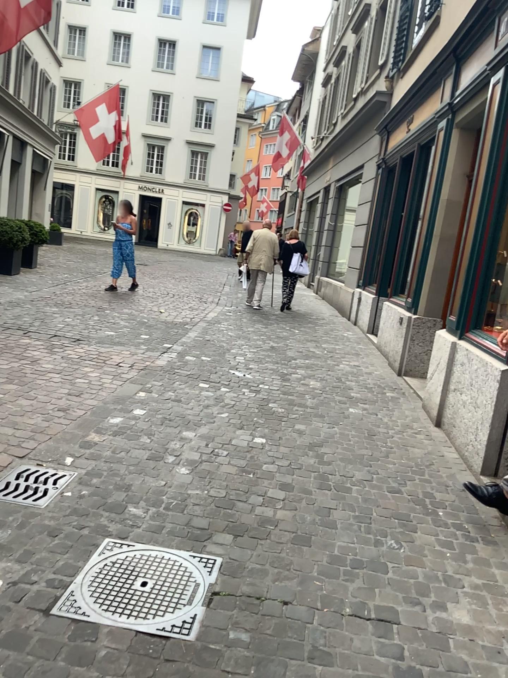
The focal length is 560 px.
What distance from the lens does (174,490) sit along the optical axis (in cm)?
292

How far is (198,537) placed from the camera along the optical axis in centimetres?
249

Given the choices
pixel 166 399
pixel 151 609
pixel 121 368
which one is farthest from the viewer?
pixel 121 368

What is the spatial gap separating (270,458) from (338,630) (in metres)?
1.52

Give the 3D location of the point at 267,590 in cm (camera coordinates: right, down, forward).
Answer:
(5, 100, 217)

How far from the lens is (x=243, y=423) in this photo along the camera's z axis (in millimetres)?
4035

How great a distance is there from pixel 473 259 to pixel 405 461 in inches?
73.1

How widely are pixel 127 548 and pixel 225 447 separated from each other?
1273 millimetres

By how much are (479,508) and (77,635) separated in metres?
2.18

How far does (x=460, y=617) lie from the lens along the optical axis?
84.8 inches

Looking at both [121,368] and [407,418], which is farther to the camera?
[121,368]

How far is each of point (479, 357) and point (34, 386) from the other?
126 inches

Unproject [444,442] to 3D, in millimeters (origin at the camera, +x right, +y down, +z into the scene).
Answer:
(1383, 799, 4059)

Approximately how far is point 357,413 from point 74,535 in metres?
2.70

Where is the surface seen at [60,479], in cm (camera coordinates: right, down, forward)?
(-98, 76, 288)

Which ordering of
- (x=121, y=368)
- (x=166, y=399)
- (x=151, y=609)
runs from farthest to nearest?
(x=121, y=368), (x=166, y=399), (x=151, y=609)

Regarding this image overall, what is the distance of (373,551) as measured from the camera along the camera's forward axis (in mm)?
2535

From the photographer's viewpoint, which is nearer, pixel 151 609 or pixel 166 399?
pixel 151 609

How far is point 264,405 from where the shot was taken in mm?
4512

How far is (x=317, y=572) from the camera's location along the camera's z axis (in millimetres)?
2324

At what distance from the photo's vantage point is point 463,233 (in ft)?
15.3

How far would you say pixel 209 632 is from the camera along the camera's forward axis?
1915 millimetres
